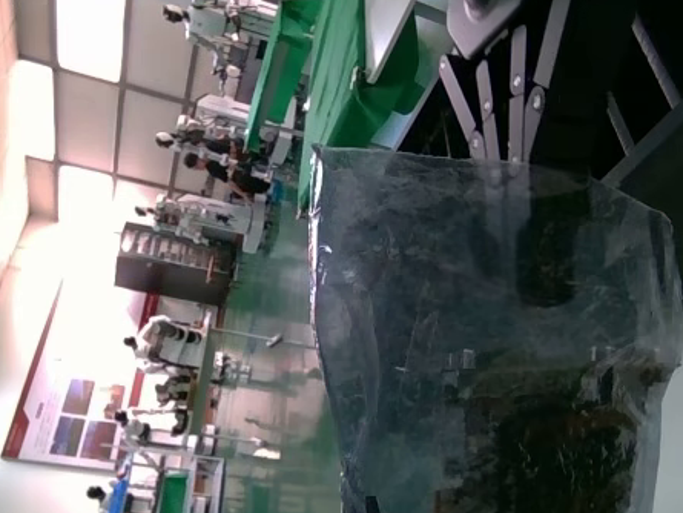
Comparing how far the spot at pixel column 468, row 183 and the spot at pixel column 49, row 163 are from the camera, the farther is the spot at pixel column 49, row 163.
As far as I can tell, the spot at pixel column 148, row 180 is 8714 millimetres from the camera.
Along the camera's viewing axis, the bag at column 464, row 314 is 189 millimetres out.
From the lens, the spot at pixel column 582, row 493 is about 193 millimetres away.
The actual distance between the spot at pixel column 582, row 493 and the bag at column 464, row 314 is close to 73 millimetres.
